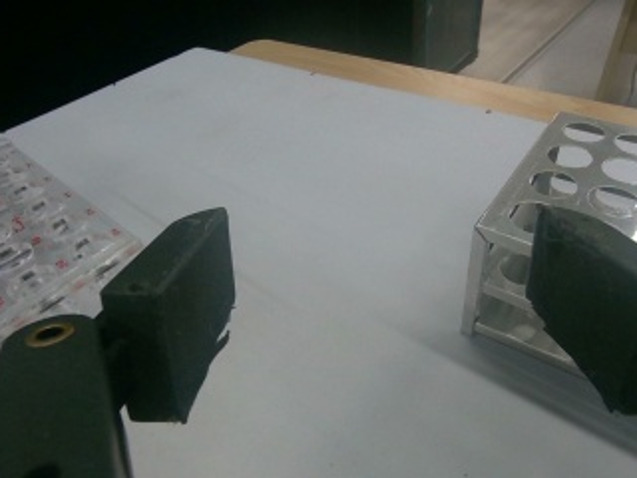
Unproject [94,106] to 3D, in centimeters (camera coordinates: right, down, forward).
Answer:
(-23.5, -14.0, 47.2)

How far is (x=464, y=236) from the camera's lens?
0.859ft

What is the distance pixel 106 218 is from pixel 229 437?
0.11 m

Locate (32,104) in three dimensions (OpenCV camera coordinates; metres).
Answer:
(-0.488, -0.231, 0.776)

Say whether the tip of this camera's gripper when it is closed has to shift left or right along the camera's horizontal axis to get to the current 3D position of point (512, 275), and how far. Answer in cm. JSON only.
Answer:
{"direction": "right", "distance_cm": 6.6}

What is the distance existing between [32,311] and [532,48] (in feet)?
8.30

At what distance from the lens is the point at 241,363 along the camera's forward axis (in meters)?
0.22

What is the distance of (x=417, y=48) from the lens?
1467mm

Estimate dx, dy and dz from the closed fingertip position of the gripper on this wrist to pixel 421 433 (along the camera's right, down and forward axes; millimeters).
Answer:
(26, 76, 69)

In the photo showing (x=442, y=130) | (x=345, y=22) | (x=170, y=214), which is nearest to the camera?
(x=170, y=214)

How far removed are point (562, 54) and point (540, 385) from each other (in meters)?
2.39

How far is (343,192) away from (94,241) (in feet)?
0.55

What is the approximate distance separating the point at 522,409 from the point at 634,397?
123 mm

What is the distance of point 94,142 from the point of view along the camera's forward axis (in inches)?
16.30

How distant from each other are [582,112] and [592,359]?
0.39 meters

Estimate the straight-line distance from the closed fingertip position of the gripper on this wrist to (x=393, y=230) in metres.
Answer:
0.17

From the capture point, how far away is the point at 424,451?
0.17 metres

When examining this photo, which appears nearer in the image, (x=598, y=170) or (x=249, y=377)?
(x=598, y=170)

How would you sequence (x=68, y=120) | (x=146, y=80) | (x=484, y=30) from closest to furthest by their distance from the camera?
(x=68, y=120)
(x=146, y=80)
(x=484, y=30)

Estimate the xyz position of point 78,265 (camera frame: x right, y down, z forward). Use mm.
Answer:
(-95, 11, 180)

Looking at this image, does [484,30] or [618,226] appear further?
[484,30]

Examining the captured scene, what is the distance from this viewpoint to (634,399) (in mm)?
72

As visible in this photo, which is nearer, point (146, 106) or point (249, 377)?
point (249, 377)

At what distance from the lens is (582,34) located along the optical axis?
221.3cm

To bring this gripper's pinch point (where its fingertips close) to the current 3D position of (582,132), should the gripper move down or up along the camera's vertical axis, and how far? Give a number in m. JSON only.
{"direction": "up", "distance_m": 0.059}

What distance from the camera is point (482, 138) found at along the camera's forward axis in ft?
1.11

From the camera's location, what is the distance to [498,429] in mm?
176
